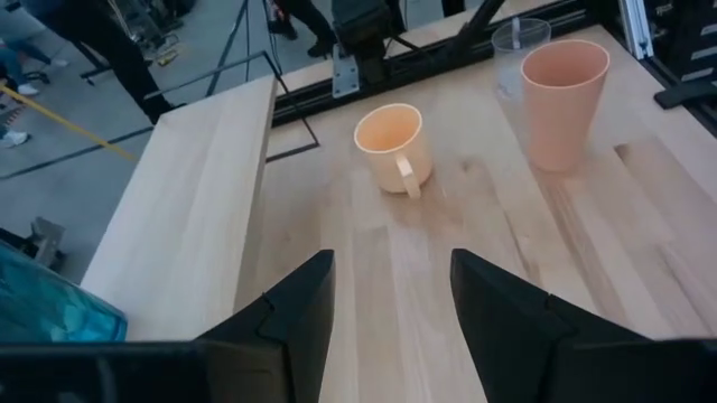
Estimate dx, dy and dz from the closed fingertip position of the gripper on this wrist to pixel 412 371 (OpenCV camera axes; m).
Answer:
(0.040, 0.143, 0.243)

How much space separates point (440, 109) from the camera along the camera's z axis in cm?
56.8

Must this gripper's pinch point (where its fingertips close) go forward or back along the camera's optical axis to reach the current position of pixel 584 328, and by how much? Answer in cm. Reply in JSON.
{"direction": "back", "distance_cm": 4.8}

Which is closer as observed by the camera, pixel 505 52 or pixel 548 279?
pixel 548 279

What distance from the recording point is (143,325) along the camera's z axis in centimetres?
30.7

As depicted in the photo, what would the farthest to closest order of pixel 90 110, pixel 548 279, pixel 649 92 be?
pixel 90 110, pixel 649 92, pixel 548 279

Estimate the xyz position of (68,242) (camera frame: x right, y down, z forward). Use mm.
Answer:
(-1897, 243, 2327)

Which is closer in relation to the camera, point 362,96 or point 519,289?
point 519,289

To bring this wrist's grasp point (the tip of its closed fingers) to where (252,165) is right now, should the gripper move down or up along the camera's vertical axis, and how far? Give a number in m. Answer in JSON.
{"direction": "up", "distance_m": 0.062}

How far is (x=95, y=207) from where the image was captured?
8.124 ft

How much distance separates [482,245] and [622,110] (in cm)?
25.8

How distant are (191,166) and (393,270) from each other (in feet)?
0.891

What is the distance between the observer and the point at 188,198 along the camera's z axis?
0.395m

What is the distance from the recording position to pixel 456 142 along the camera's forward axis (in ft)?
1.685

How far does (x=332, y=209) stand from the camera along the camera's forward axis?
1.701 ft

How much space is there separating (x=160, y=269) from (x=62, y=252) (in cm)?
260.7

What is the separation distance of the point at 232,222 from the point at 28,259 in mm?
150

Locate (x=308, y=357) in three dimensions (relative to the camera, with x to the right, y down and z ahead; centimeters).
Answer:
(-1.1, 3.1, 7.4)

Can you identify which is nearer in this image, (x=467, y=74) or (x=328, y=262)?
(x=328, y=262)

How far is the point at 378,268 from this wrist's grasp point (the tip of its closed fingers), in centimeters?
33.1

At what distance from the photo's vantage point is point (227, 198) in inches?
14.65

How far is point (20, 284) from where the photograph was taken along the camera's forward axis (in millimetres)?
249

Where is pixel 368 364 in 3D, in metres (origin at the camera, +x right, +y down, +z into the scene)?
(0.007, 0.164, 0.371)

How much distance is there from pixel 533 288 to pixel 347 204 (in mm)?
440

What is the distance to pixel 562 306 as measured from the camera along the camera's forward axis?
0.070 meters

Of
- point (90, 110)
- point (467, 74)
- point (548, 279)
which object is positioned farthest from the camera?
point (90, 110)

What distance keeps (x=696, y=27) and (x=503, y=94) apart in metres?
0.327
